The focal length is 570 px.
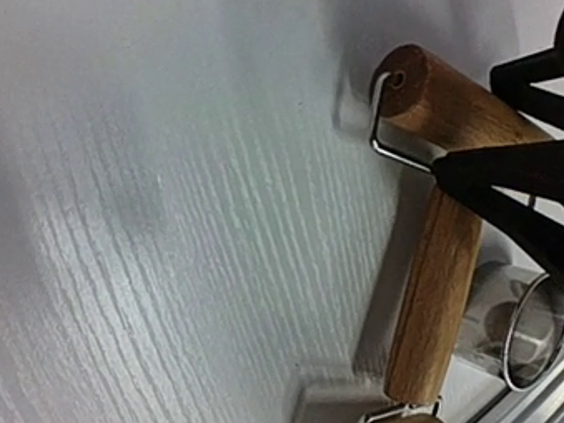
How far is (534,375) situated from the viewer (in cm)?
25.8

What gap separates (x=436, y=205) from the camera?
223 millimetres

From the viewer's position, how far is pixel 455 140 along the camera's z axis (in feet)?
0.68

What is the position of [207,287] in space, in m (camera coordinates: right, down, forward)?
(-0.025, 0.025, 0.185)

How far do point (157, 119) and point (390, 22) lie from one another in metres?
0.10

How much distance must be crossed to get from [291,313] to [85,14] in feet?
0.41

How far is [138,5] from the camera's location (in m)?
0.16

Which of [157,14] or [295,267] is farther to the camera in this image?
[295,267]

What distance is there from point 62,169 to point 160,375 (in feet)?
0.25

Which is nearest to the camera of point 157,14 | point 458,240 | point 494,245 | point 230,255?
point 157,14

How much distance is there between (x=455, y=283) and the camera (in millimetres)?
219

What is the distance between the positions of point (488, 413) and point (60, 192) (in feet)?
0.83

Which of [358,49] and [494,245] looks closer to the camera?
[358,49]

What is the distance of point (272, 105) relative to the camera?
7.36 inches

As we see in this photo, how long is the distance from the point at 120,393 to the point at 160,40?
0.367ft

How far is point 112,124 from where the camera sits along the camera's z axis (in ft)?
0.52

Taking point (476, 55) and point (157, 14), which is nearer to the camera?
point (157, 14)

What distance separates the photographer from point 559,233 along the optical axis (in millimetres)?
188

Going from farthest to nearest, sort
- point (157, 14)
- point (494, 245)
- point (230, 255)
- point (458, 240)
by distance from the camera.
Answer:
point (494, 245) → point (458, 240) → point (230, 255) → point (157, 14)

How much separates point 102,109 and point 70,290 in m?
0.05

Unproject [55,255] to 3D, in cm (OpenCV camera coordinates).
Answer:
(-6.6, 1.3, 15.6)

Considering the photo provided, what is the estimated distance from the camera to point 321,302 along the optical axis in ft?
0.70

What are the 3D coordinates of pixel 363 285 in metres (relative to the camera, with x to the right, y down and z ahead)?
(0.032, 0.030, 0.224)
